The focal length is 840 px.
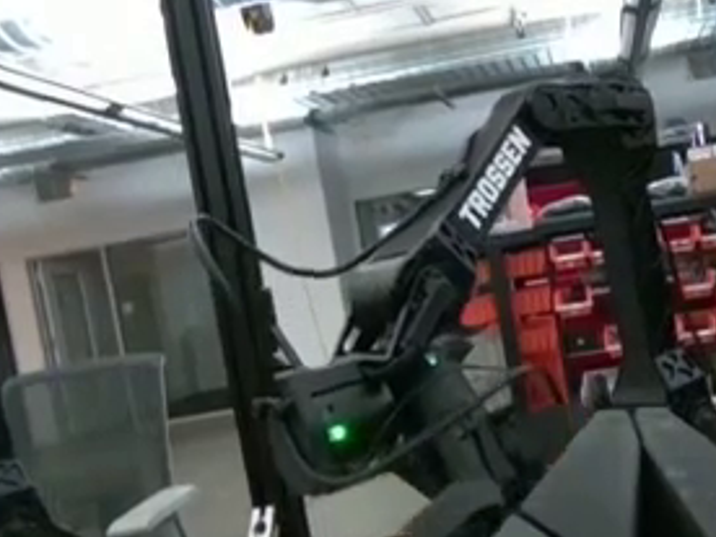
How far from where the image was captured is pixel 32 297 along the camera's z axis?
5327 mm

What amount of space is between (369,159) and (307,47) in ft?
2.463

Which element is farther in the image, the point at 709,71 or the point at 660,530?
the point at 709,71

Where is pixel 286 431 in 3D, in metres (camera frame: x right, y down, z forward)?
(-0.041, 0.102, 0.540)

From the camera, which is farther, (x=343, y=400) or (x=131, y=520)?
(x=131, y=520)

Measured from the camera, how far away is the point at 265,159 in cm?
521.4

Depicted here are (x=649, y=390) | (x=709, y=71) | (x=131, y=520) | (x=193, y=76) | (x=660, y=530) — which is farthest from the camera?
(x=709, y=71)

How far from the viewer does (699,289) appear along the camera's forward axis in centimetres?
218.5

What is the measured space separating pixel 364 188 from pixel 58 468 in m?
3.009

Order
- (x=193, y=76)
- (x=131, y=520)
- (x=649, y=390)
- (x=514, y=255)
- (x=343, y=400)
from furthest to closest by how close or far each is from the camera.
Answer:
(x=514, y=255) → (x=131, y=520) → (x=193, y=76) → (x=649, y=390) → (x=343, y=400)

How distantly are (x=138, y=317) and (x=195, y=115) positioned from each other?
4.580 metres

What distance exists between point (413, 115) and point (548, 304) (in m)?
2.608

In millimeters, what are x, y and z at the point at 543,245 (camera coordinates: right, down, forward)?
(615, -79, 2742)

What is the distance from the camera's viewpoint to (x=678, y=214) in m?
2.180

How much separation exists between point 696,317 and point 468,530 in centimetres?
196.7

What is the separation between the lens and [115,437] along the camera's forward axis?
238.5cm

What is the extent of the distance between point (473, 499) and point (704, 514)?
41.2 centimetres

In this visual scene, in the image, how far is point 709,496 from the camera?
0.073 m

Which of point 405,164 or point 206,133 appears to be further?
point 405,164

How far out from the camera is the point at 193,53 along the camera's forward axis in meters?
0.761

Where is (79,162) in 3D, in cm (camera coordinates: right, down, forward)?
(-156.3, -61.0, 535.3)

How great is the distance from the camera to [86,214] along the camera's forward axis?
5.311 m

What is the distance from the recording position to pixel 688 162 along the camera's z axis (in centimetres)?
214.4
